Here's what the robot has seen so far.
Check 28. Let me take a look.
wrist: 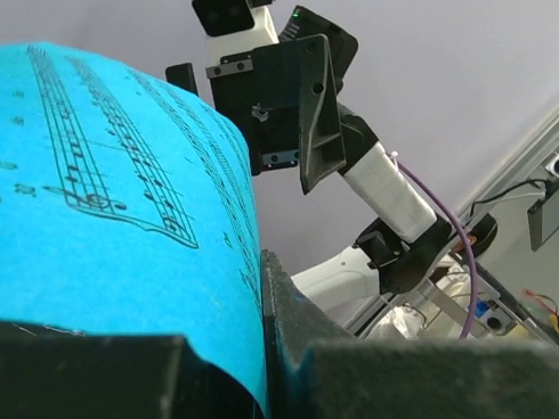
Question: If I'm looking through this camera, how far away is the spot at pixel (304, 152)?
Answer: about 0.300 m

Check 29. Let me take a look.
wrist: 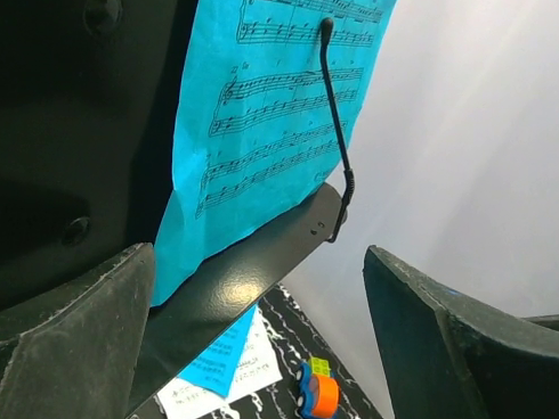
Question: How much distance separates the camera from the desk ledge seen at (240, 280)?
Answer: about 0.223 m

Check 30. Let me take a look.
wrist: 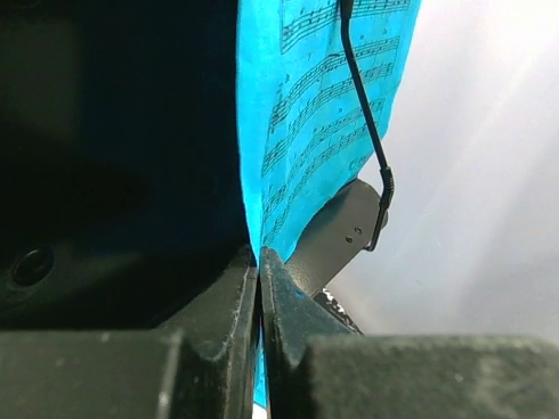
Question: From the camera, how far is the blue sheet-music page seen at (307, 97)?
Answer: about 0.171 m

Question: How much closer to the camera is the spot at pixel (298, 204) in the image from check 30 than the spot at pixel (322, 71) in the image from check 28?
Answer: 0.109 m

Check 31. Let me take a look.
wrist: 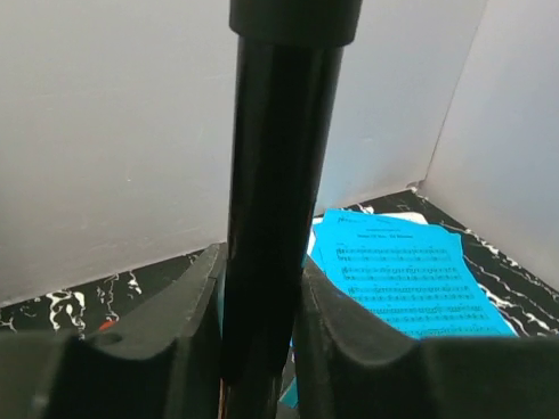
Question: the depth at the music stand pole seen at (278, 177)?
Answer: about 0.091 m

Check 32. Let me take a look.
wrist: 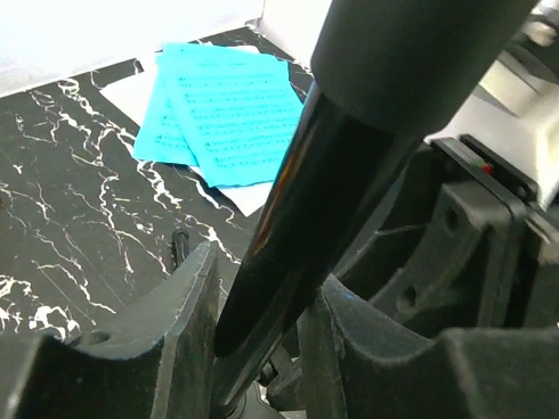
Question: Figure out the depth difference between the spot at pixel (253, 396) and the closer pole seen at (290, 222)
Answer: about 0.097 m

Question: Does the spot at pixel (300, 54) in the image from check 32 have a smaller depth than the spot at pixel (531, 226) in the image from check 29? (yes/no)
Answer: no

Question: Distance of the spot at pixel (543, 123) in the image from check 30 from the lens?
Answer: about 0.558 m

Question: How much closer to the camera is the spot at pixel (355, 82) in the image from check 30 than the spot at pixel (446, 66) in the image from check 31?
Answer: 0.483 m

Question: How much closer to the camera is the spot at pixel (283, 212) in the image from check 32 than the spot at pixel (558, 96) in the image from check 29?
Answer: 0.464 m

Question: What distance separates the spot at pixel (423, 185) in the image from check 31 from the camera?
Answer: about 0.842 m

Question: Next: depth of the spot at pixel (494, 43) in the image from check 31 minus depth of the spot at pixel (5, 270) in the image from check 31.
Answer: about 0.181 m

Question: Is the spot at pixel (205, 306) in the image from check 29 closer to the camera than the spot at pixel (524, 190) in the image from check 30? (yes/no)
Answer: yes

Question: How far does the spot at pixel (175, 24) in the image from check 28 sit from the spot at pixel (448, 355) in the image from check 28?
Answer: about 0.832 m

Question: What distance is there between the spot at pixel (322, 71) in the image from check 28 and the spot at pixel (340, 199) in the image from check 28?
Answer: about 0.547 m

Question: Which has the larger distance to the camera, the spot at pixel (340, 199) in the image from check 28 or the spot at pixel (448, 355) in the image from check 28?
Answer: the spot at pixel (340, 199) in the image from check 28

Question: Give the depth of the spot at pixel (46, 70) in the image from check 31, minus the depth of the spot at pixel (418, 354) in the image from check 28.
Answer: 0.371 m

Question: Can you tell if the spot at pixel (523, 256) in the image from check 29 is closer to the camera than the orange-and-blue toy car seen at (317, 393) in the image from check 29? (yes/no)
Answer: yes

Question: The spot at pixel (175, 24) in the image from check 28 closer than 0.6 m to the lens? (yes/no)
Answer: no

